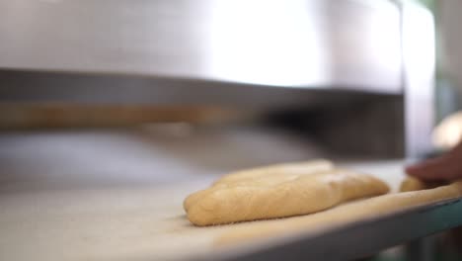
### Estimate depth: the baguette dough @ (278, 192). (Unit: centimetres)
Around 73.7 centimetres.

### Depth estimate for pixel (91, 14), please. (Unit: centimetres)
Around 89.2 centimetres.

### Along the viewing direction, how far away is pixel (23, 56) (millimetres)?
Around 837 millimetres.

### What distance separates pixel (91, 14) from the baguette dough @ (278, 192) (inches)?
Around 15.6 inches.

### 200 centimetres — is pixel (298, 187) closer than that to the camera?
Yes.

